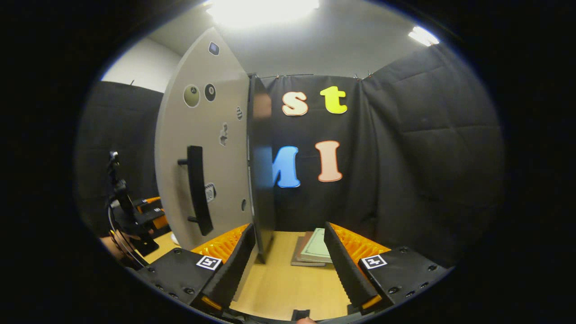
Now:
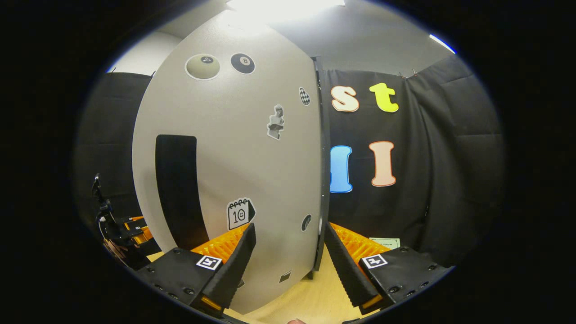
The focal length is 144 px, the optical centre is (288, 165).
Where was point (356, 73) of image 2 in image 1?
[310, 78]
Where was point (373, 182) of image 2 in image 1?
[320, 178]
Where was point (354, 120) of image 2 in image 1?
[301, 123]
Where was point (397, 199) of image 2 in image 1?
[346, 193]
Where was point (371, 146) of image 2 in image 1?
[316, 145]
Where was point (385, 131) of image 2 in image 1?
[331, 131]
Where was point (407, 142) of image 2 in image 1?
[354, 141]
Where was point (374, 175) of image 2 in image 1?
[320, 171]
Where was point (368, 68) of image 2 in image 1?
[323, 72]
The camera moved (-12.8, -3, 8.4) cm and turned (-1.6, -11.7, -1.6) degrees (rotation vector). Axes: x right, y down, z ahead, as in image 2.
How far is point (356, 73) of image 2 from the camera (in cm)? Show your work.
In image 1: (310, 78)
Lens distortion: too large to triangulate
Estimated depth ≈ 77.9 cm
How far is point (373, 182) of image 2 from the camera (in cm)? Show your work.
In image 1: (320, 178)
Lens distortion: too large to triangulate
Estimated depth ≈ 72.2 cm
